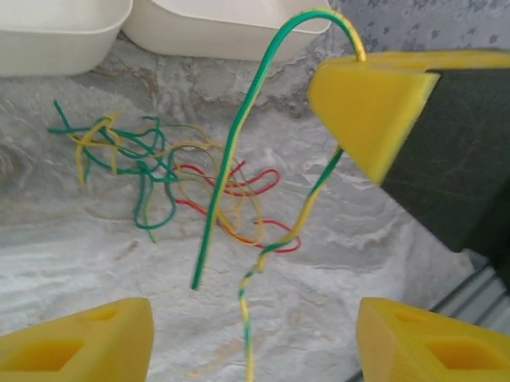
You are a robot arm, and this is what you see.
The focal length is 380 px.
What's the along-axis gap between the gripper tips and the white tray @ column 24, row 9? ~30.3 centimeters.
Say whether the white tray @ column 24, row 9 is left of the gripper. Yes.
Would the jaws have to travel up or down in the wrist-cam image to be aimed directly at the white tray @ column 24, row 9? Up.
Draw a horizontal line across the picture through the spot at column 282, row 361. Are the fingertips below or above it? Above.
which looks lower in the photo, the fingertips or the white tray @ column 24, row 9 The fingertips.
